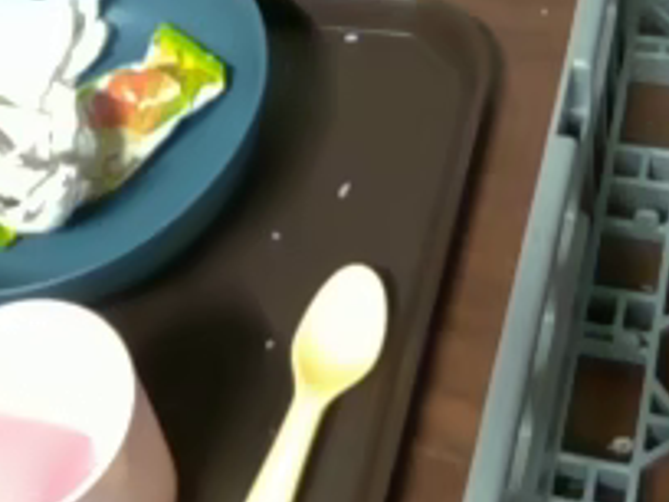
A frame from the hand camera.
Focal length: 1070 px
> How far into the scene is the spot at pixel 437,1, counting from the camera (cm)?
Approx. 49.0 cm.
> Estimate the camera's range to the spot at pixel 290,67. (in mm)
Approx. 496 mm.
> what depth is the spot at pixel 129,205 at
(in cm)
Approx. 45.9 cm.
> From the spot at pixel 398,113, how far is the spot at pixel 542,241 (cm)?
Approx. 17.3 cm.
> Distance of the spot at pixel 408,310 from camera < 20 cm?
No.
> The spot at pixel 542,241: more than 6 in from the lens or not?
Yes.
